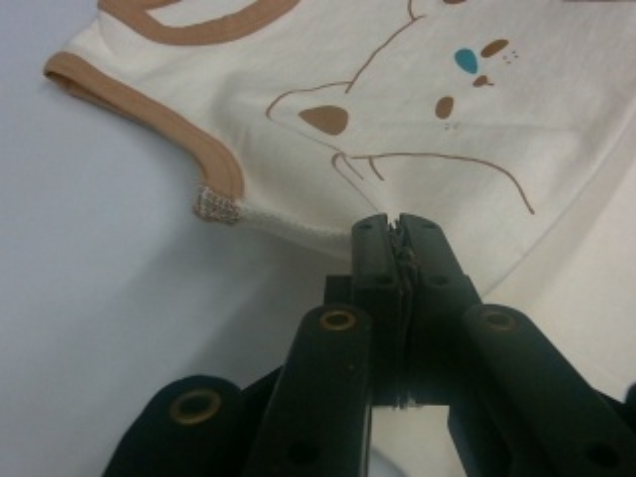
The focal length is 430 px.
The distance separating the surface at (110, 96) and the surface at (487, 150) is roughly 6.4 in.
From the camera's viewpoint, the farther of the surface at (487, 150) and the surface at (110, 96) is the surface at (110, 96).
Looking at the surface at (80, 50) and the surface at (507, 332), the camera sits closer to the surface at (507, 332).
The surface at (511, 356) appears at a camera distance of 2.5 in.
